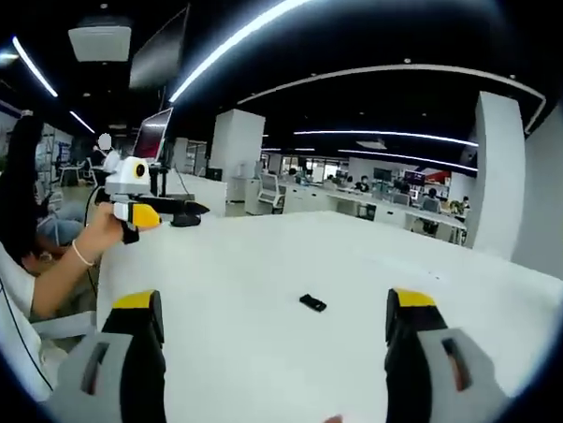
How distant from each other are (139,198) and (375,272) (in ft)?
1.62

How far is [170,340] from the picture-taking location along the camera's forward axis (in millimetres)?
161

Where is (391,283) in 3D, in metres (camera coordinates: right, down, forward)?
(0.230, 0.149, 0.348)

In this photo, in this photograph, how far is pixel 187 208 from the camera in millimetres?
294

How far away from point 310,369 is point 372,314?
0.471 feet

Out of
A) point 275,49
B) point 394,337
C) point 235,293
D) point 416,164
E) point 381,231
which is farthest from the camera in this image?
point 416,164

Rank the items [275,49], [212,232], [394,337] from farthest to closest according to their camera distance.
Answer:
[275,49] > [212,232] > [394,337]

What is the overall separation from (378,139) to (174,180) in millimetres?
4956

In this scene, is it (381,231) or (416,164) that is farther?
(416,164)

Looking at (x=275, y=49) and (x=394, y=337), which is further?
(x=275, y=49)

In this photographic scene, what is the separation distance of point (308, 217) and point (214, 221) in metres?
0.43

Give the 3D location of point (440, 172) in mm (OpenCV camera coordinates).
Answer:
(4207, -1002, 3884)

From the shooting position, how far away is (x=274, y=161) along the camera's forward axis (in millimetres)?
5365

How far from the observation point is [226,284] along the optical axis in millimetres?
300

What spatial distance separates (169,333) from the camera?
17.0 centimetres

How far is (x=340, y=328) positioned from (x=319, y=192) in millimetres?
2730

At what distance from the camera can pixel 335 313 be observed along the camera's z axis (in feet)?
0.83

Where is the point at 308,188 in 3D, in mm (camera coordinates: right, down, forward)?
(413, -355, 3041)

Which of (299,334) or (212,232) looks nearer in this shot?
(299,334)

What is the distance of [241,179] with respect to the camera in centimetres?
460.6

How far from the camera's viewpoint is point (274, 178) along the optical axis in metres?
3.29

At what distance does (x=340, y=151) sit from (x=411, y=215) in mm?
3433

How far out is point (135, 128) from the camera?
12.895ft
